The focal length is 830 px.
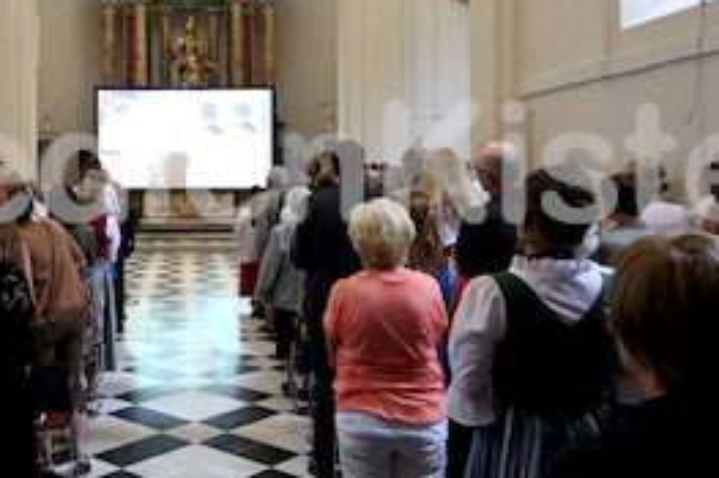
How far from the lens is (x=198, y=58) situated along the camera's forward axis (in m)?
17.0

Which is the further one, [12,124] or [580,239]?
[12,124]

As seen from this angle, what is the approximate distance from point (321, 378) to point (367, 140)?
31.2ft

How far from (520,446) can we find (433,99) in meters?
12.0

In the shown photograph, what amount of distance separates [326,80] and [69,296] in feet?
44.5

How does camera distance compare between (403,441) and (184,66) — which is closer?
(403,441)

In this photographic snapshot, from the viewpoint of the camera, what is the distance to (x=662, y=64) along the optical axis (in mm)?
5588

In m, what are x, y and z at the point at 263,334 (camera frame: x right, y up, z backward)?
(-0.98, -0.94, -8.33)

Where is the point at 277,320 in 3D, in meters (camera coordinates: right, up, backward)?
(-0.70, -0.67, -6.98)

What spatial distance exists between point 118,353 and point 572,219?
591 centimetres

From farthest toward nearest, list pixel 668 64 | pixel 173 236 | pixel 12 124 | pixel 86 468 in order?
pixel 173 236, pixel 12 124, pixel 668 64, pixel 86 468

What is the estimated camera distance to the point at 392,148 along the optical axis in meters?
13.6

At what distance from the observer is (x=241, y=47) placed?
55.7 feet

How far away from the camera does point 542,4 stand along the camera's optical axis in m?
7.14

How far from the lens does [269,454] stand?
5.12 meters

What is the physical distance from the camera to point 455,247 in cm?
365

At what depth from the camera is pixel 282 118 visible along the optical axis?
17.9 m

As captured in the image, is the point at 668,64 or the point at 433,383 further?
the point at 668,64

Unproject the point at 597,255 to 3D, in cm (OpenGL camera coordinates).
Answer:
(83, -5, -326)

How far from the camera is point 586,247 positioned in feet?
7.60

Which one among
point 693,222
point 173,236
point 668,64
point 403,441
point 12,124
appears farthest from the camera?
point 173,236

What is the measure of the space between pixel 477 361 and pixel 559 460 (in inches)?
35.6

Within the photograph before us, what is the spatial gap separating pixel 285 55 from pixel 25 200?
48.6 ft
